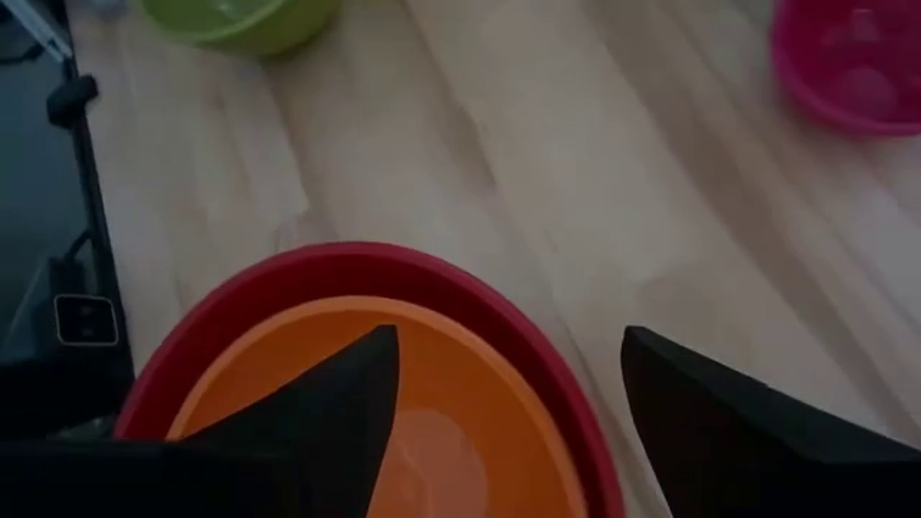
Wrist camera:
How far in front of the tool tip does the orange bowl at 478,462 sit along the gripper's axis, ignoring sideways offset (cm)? 10.9cm
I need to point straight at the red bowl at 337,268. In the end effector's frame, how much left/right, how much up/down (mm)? Left by 74mm, down by 31mm
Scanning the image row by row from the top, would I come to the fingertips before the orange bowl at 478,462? Yes
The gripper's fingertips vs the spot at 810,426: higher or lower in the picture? Higher
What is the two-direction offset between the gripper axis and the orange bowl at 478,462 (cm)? Left by 0.2cm, down by 14.2cm
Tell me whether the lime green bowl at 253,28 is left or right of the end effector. Left
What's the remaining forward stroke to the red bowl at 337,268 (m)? 0.124m
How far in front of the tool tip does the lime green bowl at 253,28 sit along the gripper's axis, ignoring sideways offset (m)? 0.290m
